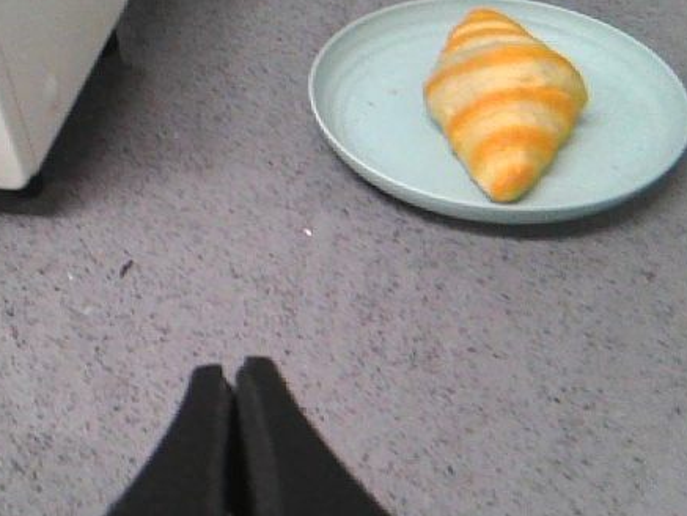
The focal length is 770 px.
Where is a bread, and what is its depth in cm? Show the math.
Position in the image: (505, 96)
Edge pixels: (437, 61), (558, 149)
Apparent size = sqrt((558 - 437)^2 + (149 - 61)^2) = 150 px
Physical size: about 8.2 cm
Distance = focal length * physical size / apparent size = 770 * 8.2 / 150 = 42.1 cm
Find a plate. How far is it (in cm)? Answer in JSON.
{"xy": [631, 136], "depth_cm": 42.6}
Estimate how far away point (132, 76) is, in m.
0.513
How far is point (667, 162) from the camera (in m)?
0.381
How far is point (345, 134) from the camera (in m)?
0.446
